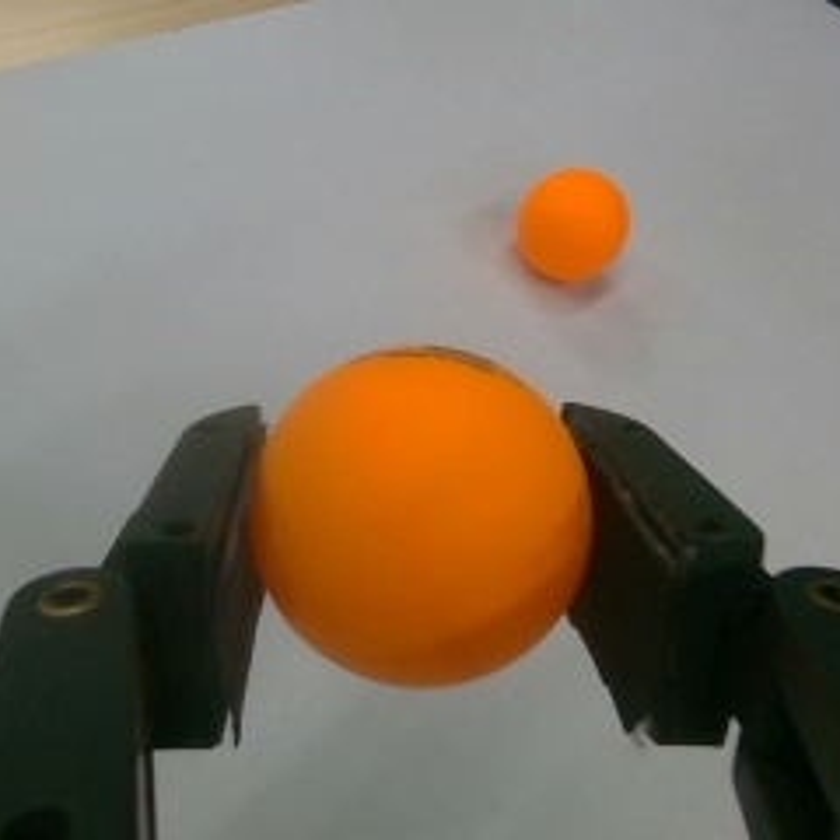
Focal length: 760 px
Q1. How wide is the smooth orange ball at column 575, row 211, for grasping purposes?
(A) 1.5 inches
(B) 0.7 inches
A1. (A) 1.5 inches

